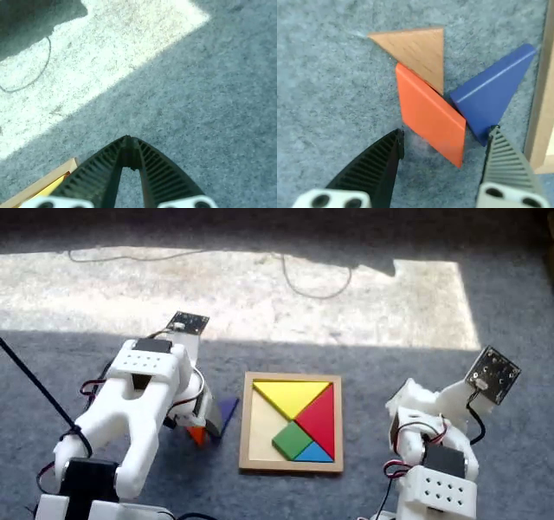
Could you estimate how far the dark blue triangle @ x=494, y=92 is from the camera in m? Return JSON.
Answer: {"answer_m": 0.101}
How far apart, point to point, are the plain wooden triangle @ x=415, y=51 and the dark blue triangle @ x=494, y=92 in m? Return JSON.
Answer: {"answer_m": 0.045}
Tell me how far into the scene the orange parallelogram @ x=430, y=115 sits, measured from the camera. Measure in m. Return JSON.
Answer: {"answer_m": 0.103}
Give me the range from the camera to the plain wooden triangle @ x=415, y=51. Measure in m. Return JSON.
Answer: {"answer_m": 0.092}
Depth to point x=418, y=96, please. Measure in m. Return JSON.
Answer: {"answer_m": 0.098}
